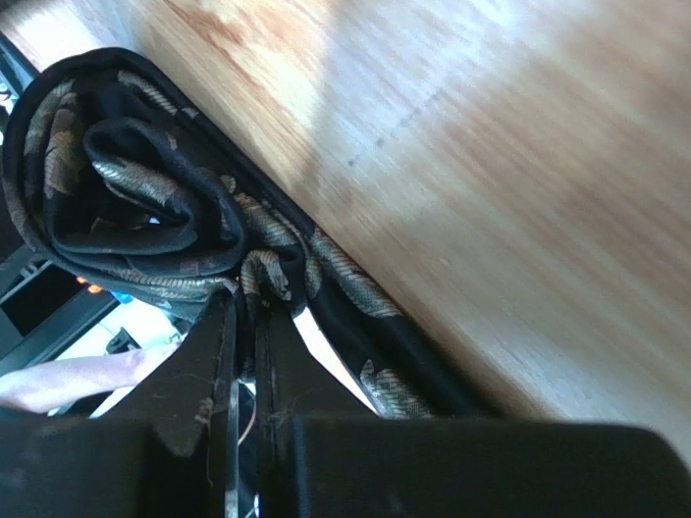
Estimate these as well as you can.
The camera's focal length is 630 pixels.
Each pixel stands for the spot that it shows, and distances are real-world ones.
Measured point to point, pixel (217, 346) and pixel (146, 176) are 5 cm apart.
As far as I can tell, pixel (213, 419) is 8 cm from the camera.
The distance of pixel (383, 212) from pixel (190, 278) is about 5 cm.
The direct distance between pixel (441, 415) and pixel (50, 182) works out to 10 cm.
